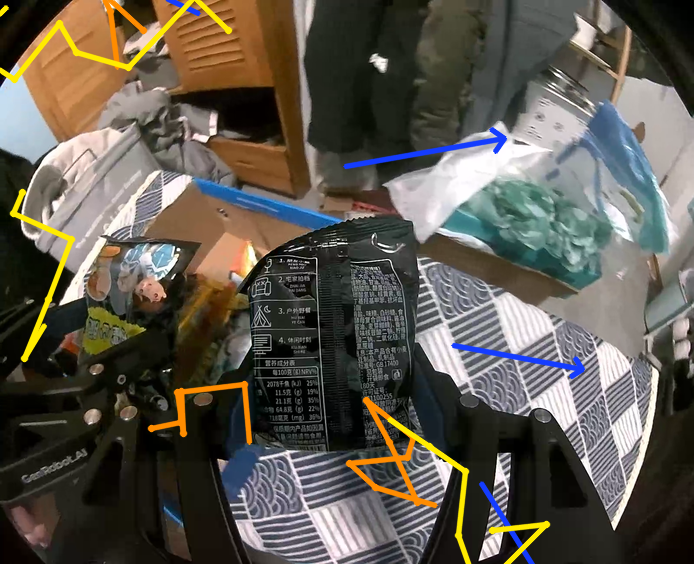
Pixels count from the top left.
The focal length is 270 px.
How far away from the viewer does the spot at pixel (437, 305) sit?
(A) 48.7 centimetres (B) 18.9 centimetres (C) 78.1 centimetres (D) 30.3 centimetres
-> D
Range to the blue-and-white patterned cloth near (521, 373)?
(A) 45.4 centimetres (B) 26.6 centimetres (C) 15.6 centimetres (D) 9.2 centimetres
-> B
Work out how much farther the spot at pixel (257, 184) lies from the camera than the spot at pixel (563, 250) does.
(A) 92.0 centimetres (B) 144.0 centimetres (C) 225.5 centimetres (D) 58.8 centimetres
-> D
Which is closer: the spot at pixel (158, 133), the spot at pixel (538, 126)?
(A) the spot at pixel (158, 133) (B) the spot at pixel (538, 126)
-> B
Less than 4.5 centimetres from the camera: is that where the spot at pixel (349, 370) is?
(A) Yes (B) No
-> B
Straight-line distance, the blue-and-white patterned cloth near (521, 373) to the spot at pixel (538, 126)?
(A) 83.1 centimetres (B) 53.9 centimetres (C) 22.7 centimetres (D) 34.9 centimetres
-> B
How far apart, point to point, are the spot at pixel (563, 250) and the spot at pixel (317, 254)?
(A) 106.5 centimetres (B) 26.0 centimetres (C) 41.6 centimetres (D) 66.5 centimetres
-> C
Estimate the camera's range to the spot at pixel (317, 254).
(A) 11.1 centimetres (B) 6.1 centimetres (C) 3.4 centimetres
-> A
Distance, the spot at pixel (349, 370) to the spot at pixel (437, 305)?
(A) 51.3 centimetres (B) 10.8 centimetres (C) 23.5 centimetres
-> C
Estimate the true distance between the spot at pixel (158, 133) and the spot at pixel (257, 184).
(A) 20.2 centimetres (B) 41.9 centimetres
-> B
